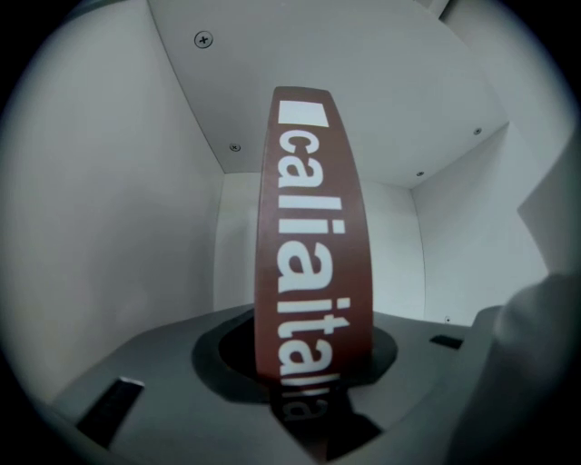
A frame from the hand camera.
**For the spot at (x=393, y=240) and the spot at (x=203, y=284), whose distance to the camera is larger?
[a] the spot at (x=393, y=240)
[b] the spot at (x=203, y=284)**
[a] the spot at (x=393, y=240)

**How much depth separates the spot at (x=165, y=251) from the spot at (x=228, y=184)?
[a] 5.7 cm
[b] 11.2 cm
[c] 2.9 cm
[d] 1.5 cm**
[b] 11.2 cm

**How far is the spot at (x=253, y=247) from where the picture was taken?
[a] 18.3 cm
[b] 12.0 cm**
[a] 18.3 cm

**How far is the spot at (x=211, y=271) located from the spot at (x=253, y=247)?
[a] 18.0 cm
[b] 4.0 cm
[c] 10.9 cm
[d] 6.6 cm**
[d] 6.6 cm

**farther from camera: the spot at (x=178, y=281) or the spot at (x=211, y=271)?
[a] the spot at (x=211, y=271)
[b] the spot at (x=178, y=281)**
[a] the spot at (x=211, y=271)

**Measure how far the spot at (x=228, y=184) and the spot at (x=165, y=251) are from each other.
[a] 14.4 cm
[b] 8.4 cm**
[a] 14.4 cm

